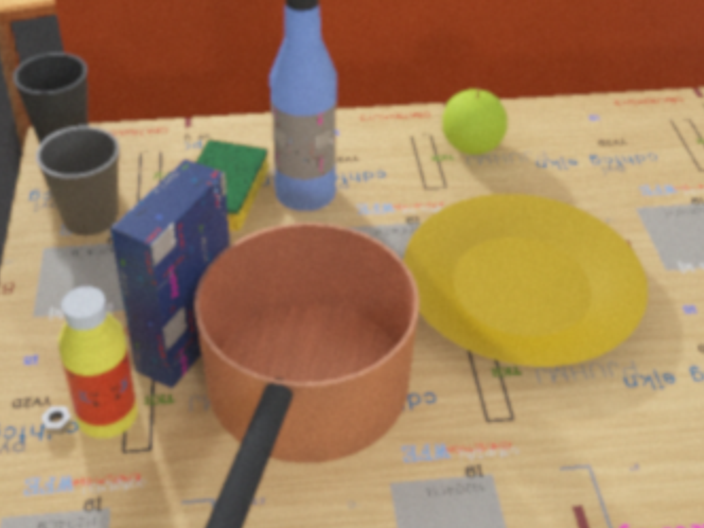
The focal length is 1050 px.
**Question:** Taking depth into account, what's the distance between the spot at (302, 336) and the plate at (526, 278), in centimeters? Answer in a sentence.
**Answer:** The distance of the spot at (302, 336) from the plate at (526, 278) is about 21.2 centimetres.

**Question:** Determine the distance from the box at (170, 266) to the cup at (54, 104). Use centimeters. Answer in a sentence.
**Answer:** From the box at (170, 266) to the cup at (54, 104) it is 32.0 centimetres.

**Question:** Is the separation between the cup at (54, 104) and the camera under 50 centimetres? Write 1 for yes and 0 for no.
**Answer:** 0

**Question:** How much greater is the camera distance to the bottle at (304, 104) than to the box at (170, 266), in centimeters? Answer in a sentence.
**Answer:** From the viewpoint, the bottle at (304, 104) is farther than the box at (170, 266) by approximately 14.5 centimetres.

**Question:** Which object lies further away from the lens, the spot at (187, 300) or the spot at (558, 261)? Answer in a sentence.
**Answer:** Between the spot at (187, 300) and the spot at (558, 261), the more distant from the lens is the spot at (558, 261).

